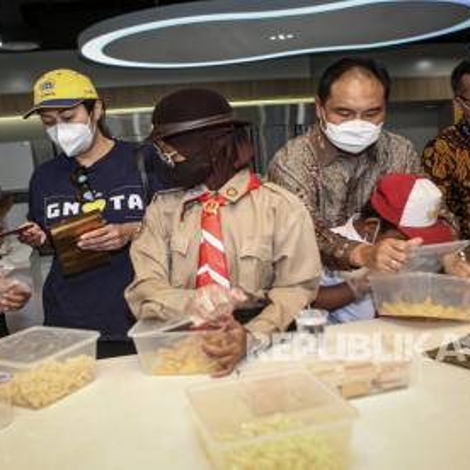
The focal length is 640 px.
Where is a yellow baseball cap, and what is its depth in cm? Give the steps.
Pixel: (62, 91)
Opposite edges: (22, 116), (91, 82)
Size in the image = √((91 − 22)² + (116 − 82)²) = 77 px
Physical size ≈ 20.3 cm
Depth = focal length × physical size / size in the image = 640 × 20.3 / 77 = 168.7 cm
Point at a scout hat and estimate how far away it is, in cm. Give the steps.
Pixel: (191, 113)
Opposite edges: (152, 120), (230, 108)
Size in the image = √((230 − 152)² + (120 − 108)²) = 79 px
Physical size ≈ 16.1 cm
Depth = focal length × physical size / size in the image = 640 × 16.1 / 79 = 130.4 cm
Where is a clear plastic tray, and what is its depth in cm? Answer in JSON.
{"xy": [40, 363], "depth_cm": 121.3}
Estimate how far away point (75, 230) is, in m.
1.533
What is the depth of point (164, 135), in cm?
131.9
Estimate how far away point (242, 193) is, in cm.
136.9
